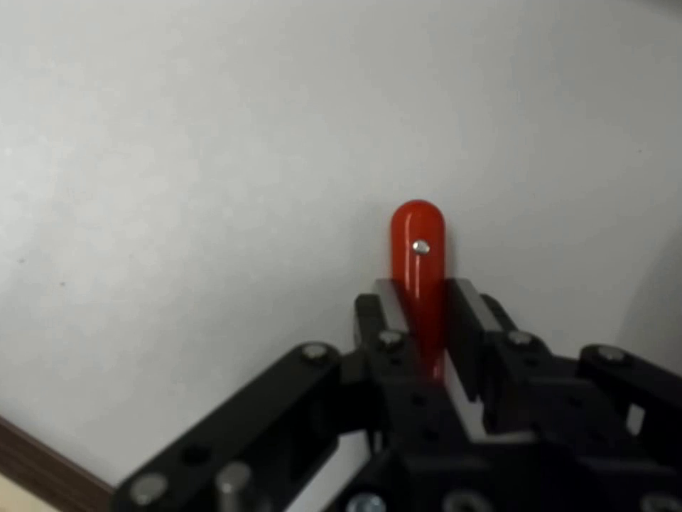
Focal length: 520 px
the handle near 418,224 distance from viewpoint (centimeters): 16.9
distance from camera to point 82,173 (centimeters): 17.7
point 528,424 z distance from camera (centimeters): 10.8
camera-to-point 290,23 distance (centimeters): 19.1
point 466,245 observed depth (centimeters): 18.6
